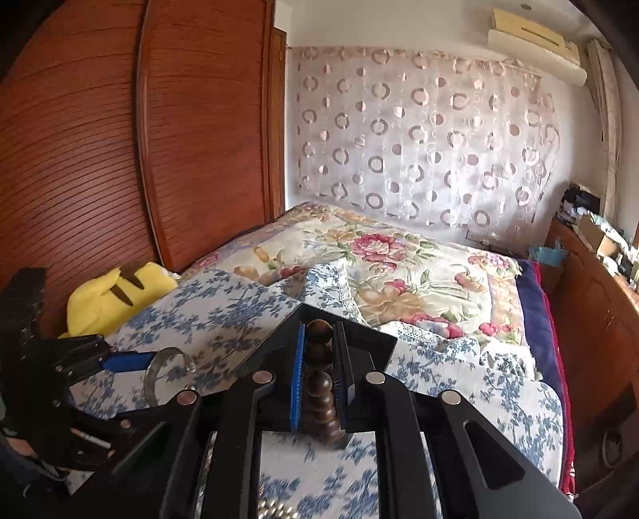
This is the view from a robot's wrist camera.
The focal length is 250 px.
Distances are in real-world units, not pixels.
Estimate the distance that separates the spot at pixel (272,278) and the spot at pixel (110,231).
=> About 65 centimeters, straight-line.
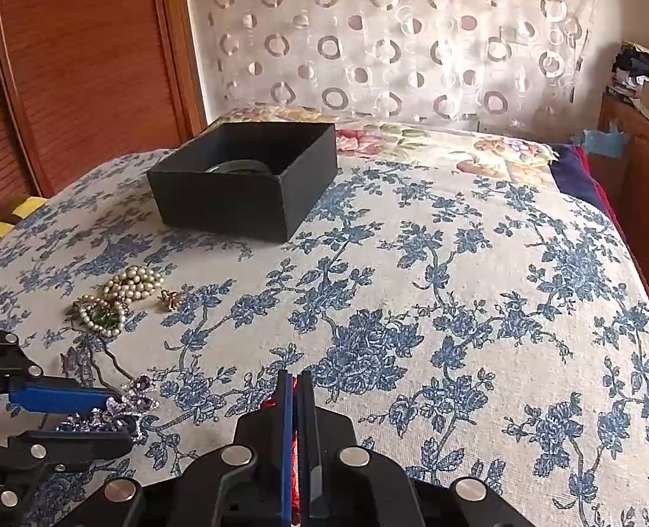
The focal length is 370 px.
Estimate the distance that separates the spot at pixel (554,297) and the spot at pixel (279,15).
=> About 222 centimeters, straight-line.
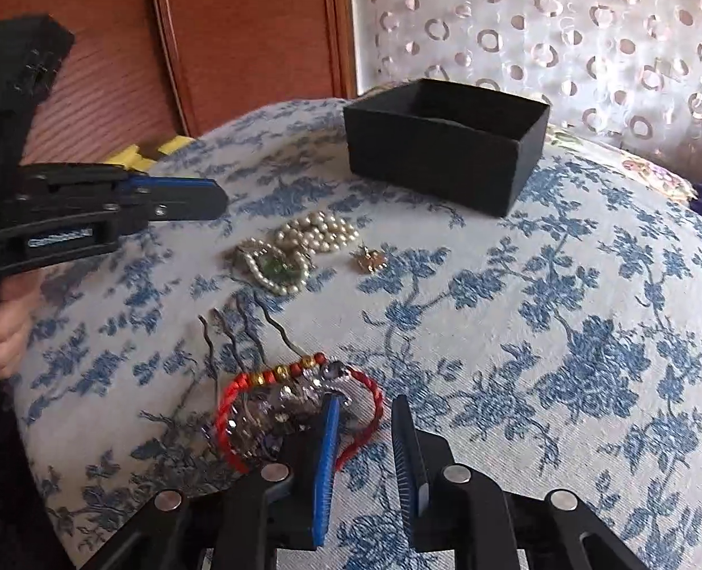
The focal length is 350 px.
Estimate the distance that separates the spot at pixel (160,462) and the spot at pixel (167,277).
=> About 12 centimeters, straight-line.
